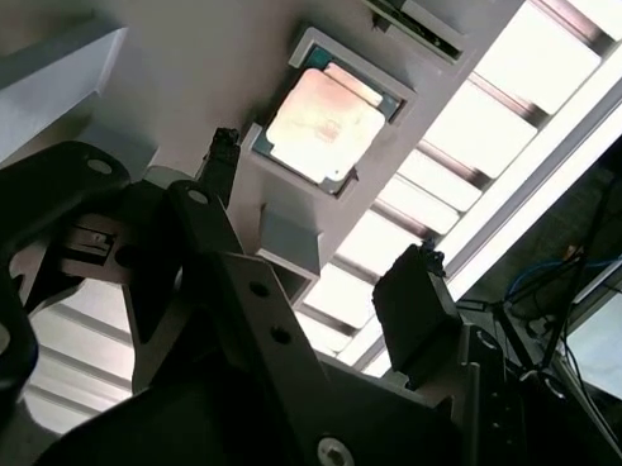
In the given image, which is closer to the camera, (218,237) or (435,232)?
(218,237)

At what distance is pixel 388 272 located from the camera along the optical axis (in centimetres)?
15.5

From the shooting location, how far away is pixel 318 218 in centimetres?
26.7

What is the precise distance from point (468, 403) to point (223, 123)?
184 mm

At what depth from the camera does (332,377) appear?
8.5 cm

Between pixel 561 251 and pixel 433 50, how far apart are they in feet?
4.17

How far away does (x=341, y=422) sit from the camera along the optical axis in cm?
6.9

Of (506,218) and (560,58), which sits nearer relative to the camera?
(560,58)

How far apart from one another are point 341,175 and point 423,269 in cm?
10.4

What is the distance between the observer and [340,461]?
0.06 meters

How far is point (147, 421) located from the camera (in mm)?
63

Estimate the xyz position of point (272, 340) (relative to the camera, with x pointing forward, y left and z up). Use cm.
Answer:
(7.7, 0.6, -1.7)

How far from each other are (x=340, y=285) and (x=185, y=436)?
0.24 m

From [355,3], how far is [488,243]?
5.88 inches

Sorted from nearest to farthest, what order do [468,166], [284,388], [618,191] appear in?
[284,388] < [468,166] < [618,191]

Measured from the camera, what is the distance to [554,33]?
0.762ft

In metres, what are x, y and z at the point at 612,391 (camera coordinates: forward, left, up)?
(1.402, -0.826, -0.437)

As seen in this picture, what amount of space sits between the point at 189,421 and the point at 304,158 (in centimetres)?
18.0

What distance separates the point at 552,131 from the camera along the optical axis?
0.26 metres

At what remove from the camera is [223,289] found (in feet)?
0.27

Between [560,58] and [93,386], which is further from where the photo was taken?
[93,386]

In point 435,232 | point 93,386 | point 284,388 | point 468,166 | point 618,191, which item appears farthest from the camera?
point 618,191

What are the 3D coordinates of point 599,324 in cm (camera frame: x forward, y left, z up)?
(126.9, -71.3, -22.8)
